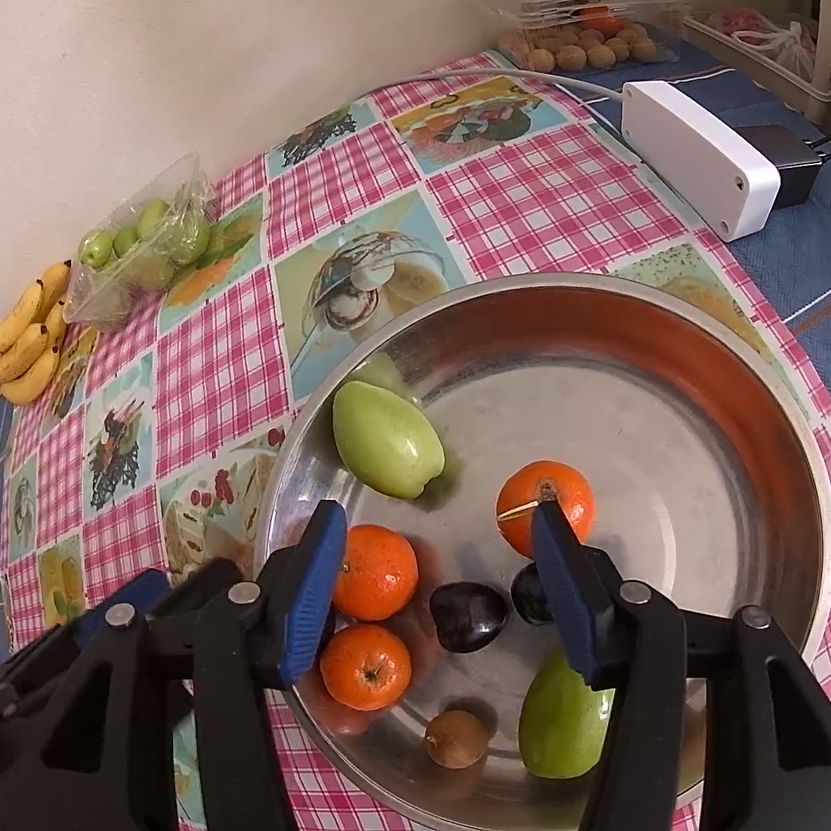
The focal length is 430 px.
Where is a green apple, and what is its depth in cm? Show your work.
Pixel: (392, 448)
Edges: (336, 393), (428, 482)
Size in pixels = √((428 - 336)² + (482 - 393)²) = 128 px
Actual size ≈ 5.2 cm
Depth = focal length · actual size / size in pixels = 430 · 5.2 / 128 = 17.5 cm
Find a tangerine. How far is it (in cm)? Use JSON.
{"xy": [365, 661], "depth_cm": 14.0}
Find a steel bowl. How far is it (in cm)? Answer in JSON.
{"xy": [603, 375], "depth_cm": 17.8}
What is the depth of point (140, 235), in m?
0.33
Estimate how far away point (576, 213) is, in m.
0.22
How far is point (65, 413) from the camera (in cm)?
32.4
